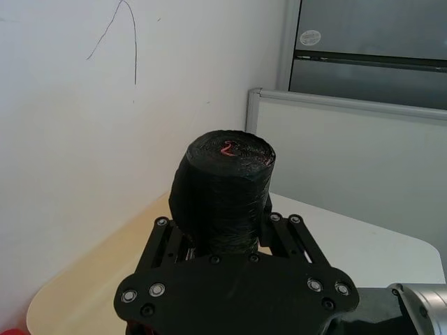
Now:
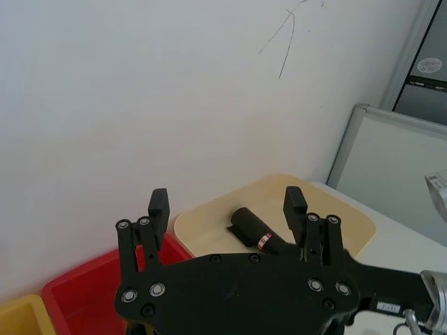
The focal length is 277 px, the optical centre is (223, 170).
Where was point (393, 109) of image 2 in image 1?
[289, 87]
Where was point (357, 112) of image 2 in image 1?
[252, 97]
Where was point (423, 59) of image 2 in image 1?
[303, 32]
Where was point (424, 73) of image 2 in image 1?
[308, 46]
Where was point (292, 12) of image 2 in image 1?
[124, 1]
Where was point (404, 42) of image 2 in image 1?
[283, 17]
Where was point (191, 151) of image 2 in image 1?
[22, 207]
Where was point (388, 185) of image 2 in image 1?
[298, 165]
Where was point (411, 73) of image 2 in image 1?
[296, 48]
